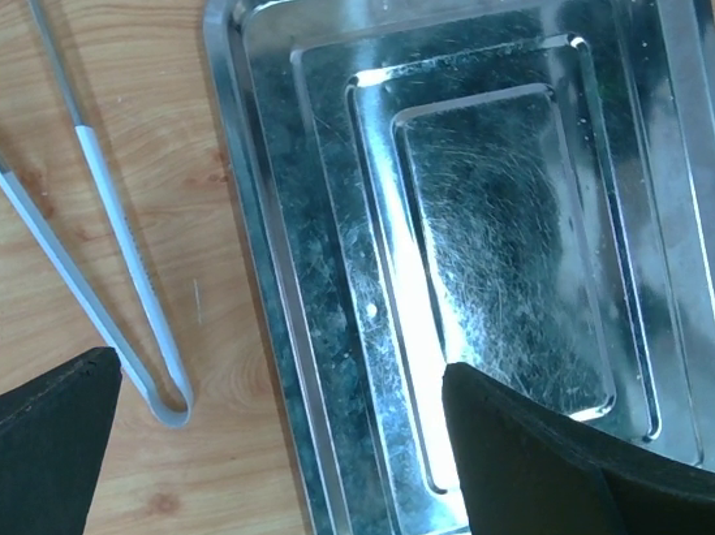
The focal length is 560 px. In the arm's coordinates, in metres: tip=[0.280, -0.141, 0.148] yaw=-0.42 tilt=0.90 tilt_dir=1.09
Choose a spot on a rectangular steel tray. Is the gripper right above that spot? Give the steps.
Rectangular steel tray: pixel (481, 143)
Spot straight below the gripper: (264, 342)
Gap right in the image ≈ 0.110 m
Gap up in the image ≈ 0.105 m
Image right, in the arm's axes = (cos(yaw), sin(yaw)) = (cos(-0.42), sin(-0.42)) = (0.913, -0.408)
Image up, in the arm's axes = (-sin(yaw), cos(yaw)) = (0.408, 0.913)
Move = gap right × image right + gap up × image up = 0.110 × (0.913, -0.408) + 0.105 × (0.408, 0.913) = (0.143, 0.051) m
Goal = tip + move = (0.280, -0.141) + (0.143, 0.051) = (0.423, -0.090) m
Length of the move = √(0.143² + 0.051²) = 0.152 m
Lined up (within 0.02 m)? 0.152 ≥ 0.02, so no
